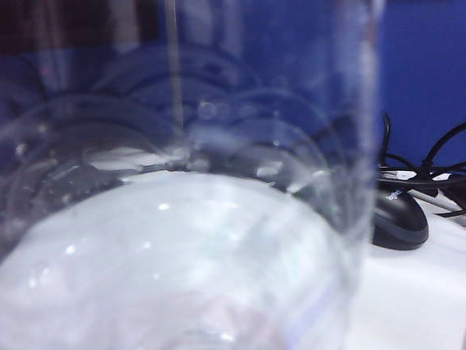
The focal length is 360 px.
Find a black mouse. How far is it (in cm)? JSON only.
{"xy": [401, 229], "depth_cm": 26.4}
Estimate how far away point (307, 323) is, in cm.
19.7
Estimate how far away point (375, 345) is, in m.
0.197
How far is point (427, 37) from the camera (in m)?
0.421
